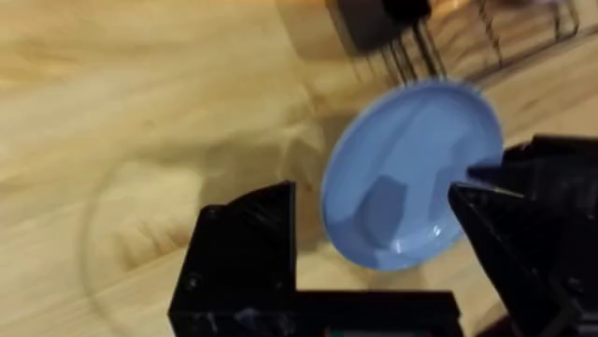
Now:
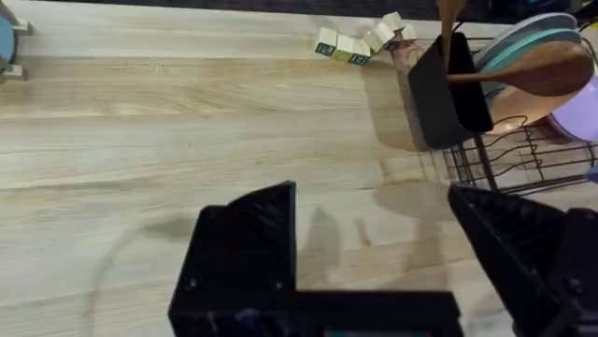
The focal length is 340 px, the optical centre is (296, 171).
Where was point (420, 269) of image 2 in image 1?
hidden
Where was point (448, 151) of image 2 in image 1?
[388, 49]
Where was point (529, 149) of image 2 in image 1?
[483, 24]
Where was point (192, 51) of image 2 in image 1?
out of view
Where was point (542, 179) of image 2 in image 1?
[500, 59]
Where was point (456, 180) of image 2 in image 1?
[401, 87]
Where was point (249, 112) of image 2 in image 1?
[118, 60]
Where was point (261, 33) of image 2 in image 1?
out of view
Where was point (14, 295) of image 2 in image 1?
out of view
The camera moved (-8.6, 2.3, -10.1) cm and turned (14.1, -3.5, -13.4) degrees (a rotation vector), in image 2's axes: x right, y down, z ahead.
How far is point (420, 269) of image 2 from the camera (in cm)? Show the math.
Same point in image 1: hidden, so can't triangulate
Depth ~ 54.1 cm
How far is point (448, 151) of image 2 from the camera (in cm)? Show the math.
Same point in image 1: (388, 49)
Lens distortion: small
With the camera's turn undone = (388, 49) rotated by (-14.1, 3.5, 13.4) degrees = (421, 161)
Parallax in x = 421 - 448 = -27 px
Pixels from centre = 421 - 296 = 125 px
Depth = (focal length * move right - pixels from centre * move ahead) / parallax = (340 * (-8.6) - 125 * (-10.1)) / (-27) = (-2924 - (-1262.5)) / (-27) = -1661.5 / (-27) = 61.5 cm
